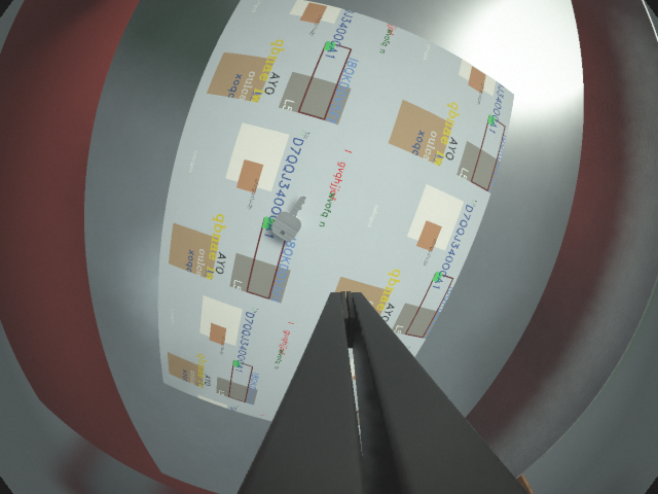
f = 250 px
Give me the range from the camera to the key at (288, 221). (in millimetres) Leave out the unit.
212
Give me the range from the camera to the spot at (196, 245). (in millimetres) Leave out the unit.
218
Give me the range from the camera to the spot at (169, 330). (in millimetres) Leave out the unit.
245
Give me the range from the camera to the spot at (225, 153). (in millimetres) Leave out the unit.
197
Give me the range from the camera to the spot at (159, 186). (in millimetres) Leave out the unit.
201
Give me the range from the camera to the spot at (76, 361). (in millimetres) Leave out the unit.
1217
